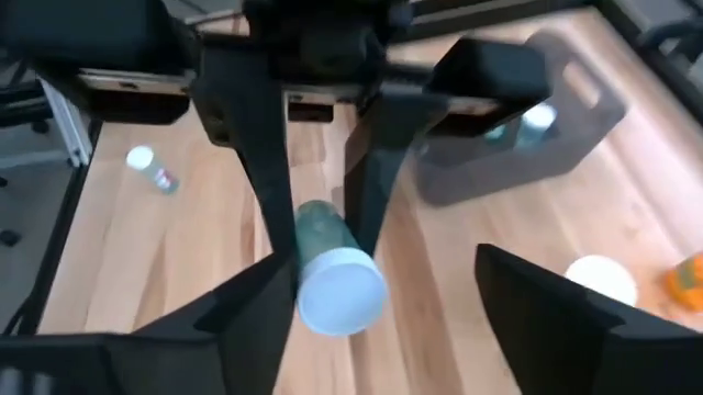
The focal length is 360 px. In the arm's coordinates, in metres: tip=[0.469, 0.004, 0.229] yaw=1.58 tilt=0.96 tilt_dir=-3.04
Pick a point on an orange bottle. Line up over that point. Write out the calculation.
Orange bottle: at (684, 275)
Going straight down, the gripper lands at: (408, 369)
Error right in the image ≈ 0.223 m
Error up in the image ≈ 0.059 m
Image right, in the arm's axes = (cos(yaw), sin(yaw)) = (cos(1.58), sin(1.58)) = (-0.009, 1.000)
Image up, in the arm's axes = (-sin(yaw), cos(yaw)) = (-1.000, -0.009)
Move = error right * image right + error up * image up = 0.223 * (-0.009, 1.000) + 0.059 * (-1.000, -0.009) = (-0.061, 0.222) m
New position = tip + move = (0.469, 0.004) + (-0.061, 0.222) = (0.408, 0.226) m
Length of the move = sqrt((-0.061)^2 + 0.222^2) = 0.230 m
Lined up already (within 0.02 m)? 0.230 >= 0.02, so no
